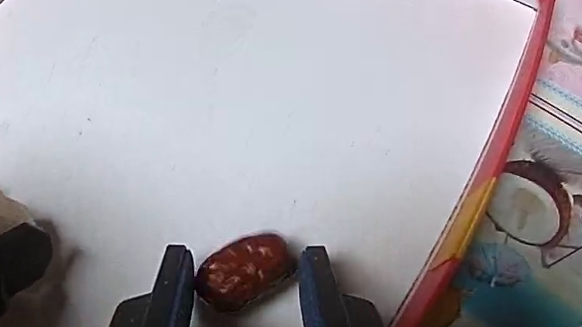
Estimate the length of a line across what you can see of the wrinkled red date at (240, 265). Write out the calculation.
Actual size: about 1.7 cm
Opposite edges: (228, 244), (260, 299)
Apparent size = sqrt((260 - 228)^2 + (299 - 244)^2) = 64 px
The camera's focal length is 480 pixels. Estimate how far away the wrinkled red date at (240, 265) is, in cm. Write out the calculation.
Depth = focal length * actual size / apparent size = 480 * 1.7 / 64 = 12.8 cm
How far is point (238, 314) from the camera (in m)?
0.13
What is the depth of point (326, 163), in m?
0.15
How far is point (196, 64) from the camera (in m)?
0.18
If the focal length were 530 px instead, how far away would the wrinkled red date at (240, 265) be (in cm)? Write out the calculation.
Depth = focal length * actual size / apparent size = 530 * 1.7 / 64 = 14.1 cm
